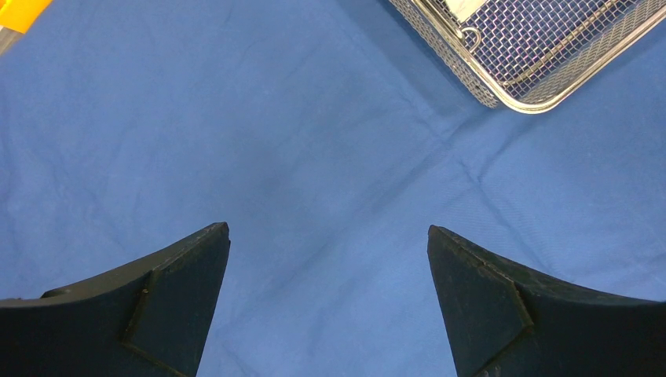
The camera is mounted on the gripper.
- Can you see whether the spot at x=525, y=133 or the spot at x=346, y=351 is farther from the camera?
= spot at x=346, y=351
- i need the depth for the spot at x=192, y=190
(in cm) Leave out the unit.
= 33.8
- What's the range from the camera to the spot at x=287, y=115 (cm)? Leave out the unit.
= 31.5
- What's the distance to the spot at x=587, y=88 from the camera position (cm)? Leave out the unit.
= 27.8
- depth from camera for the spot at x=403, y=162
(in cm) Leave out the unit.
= 30.7
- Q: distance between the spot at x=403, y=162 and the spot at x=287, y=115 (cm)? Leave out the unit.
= 11.5
